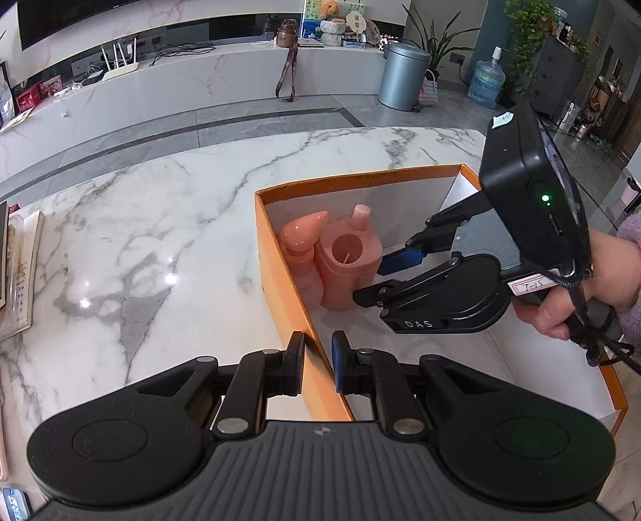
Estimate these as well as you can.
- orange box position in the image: (277, 258)
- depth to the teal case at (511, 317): no teal case in view
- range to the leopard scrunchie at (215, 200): not in the image
